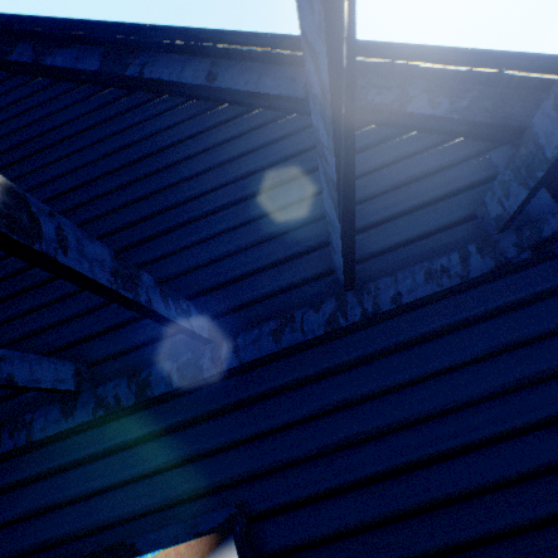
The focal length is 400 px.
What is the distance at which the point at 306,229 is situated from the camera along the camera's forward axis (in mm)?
2362

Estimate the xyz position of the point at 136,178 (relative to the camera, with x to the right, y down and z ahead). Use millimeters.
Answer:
(-990, -702, 2692)

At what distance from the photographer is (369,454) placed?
1.96 m

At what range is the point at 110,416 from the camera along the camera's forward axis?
2.22 m

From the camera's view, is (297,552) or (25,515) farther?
(25,515)

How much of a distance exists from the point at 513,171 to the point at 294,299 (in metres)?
1.17

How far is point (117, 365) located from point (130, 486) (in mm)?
634

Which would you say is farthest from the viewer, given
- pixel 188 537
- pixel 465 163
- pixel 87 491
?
pixel 465 163

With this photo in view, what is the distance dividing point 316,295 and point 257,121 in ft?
4.17

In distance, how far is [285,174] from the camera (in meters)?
2.50

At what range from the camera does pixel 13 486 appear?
2.19 metres

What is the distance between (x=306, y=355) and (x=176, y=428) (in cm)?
79

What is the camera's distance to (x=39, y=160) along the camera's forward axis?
2904mm

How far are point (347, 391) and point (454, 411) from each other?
1.59ft

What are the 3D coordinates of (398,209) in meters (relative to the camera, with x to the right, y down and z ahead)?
(0.66, -0.39, 2.30)

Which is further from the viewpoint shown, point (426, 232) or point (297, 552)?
point (426, 232)

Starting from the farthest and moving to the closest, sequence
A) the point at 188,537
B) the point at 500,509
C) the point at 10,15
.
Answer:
the point at 10,15 > the point at 188,537 > the point at 500,509

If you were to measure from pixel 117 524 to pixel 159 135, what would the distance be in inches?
94.0

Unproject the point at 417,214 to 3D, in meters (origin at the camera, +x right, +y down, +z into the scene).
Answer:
(0.76, -0.36, 2.28)

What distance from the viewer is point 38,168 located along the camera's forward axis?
9.46 feet

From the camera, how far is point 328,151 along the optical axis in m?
1.05

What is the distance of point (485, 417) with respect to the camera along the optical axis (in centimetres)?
194
